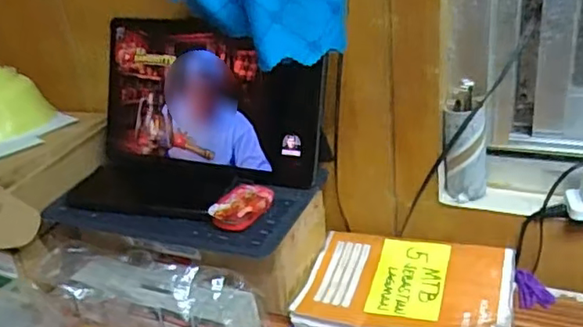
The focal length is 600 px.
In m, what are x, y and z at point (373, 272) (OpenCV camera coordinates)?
(0.088, 0.116, 0.642)

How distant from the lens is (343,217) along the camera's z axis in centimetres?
70.1

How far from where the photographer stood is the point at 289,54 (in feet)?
1.602

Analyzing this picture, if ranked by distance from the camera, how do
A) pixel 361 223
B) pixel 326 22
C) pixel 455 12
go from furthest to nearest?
pixel 361 223
pixel 455 12
pixel 326 22

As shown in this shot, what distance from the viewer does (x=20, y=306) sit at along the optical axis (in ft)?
2.196

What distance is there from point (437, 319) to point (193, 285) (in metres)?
0.234

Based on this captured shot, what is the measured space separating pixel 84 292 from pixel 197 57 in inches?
10.76

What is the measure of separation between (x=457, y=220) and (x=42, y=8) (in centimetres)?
55.8

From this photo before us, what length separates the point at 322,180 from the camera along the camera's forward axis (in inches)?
25.09

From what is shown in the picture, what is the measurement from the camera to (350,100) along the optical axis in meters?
0.640

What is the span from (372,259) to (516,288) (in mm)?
149

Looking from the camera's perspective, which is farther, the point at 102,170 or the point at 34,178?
the point at 102,170

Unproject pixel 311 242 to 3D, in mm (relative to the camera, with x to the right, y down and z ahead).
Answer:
(23, 89, 677)

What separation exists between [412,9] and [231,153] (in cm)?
24.1

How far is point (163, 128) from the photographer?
687mm

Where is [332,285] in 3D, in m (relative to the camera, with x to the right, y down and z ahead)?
(0.043, 0.128, 0.632)

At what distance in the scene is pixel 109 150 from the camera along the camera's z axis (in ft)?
2.422

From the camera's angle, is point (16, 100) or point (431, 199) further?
point (16, 100)

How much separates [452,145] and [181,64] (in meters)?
0.307

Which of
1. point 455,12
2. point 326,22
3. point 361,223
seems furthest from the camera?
point 361,223

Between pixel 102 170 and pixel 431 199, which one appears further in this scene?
pixel 102 170

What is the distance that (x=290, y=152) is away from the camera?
2.060 feet

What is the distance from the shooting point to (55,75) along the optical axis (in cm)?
78.4
